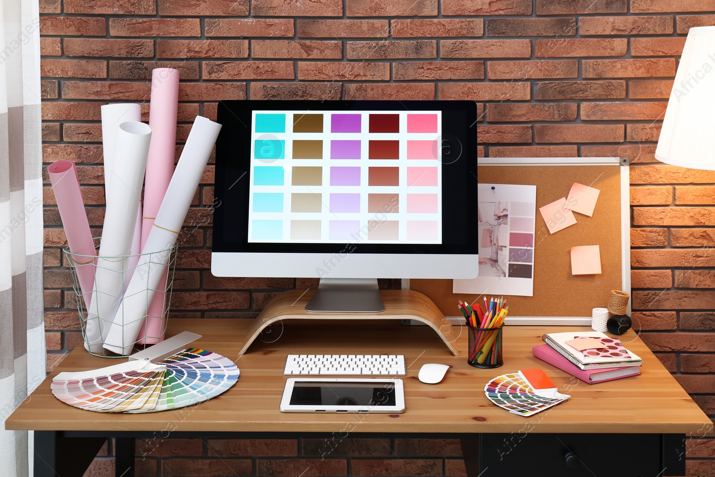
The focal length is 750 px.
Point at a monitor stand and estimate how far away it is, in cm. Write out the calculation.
Pixel: (393, 311)
Edge pixels: (259, 315), (444, 315)
Apparent size = 444 − 259 = 185 px
Actual size ≈ 45.0 cm
Distance = focal length × actual size ÷ apparent size = 750 × 45.0 ÷ 185 = 182.4 cm
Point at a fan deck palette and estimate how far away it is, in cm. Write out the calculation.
Pixel: (148, 383)
Edge pixels: (53, 393), (238, 372)
Apparent size = √((238 − 53)² + (393 − 372)²) = 186 px
Actual size ≈ 40.2 cm
Distance = focal length × actual size ÷ apparent size = 750 × 40.2 ÷ 186 = 162.1 cm
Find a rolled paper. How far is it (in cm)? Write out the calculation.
Pixel: (159, 179)
Edge pixels: (150, 343), (165, 68)
Apparent size = √((165 − 150)² + (343 − 68)²) = 275 px
Actual size ≈ 70.4 cm
Distance = focal length × actual size ÷ apparent size = 750 × 70.4 ÷ 275 = 192.0 cm
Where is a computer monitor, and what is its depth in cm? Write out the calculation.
Pixel: (346, 194)
Edge pixels: (215, 196), (475, 192)
Apparent size = √((475 − 215)² + (196 − 192)²) = 260 px
Actual size ≈ 63.0 cm
Distance = focal length × actual size ÷ apparent size = 750 × 63.0 ÷ 260 = 181.7 cm
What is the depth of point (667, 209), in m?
2.07
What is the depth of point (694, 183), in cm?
206.7
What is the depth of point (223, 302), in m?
2.12
